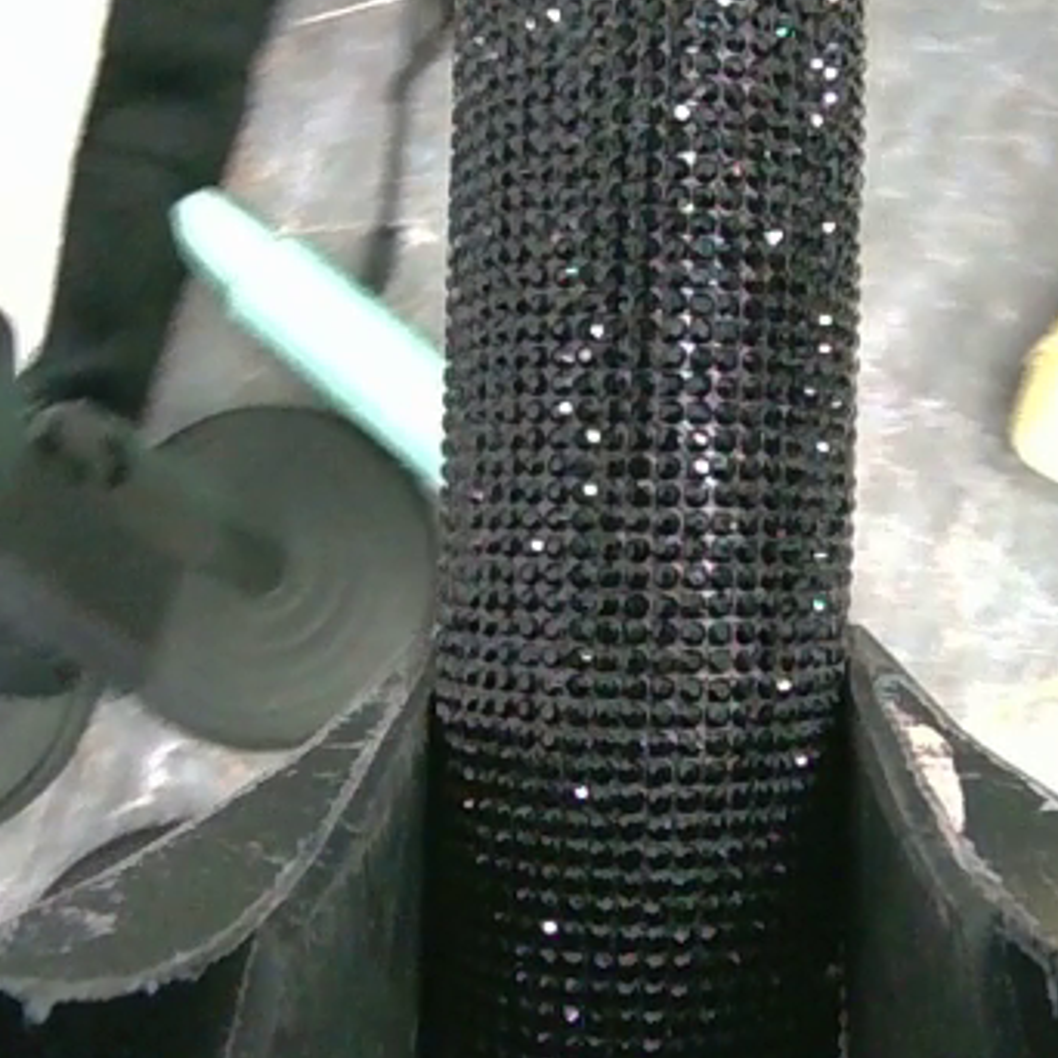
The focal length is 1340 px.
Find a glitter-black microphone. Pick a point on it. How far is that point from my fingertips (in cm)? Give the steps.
Where the fingertips would meet: at (637, 654), depth ≈ 14.9 cm
Glitter-black microphone: at (638, 870), depth ≈ 8.2 cm
Forward = object depth - fingertip depth = 8.2 - 14.9 = -6.7 cm
Right of the fingertips ≈ 0.1 cm
Down from the fingertips ≈ 0.5 cm
Straight-line distance = √(forward² + right² + down²) = √((-6.7)² + 0.1² + 0.5²) = 6.7 cm
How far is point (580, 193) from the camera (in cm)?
11.2
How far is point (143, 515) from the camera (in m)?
0.246
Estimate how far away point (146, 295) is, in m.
0.420
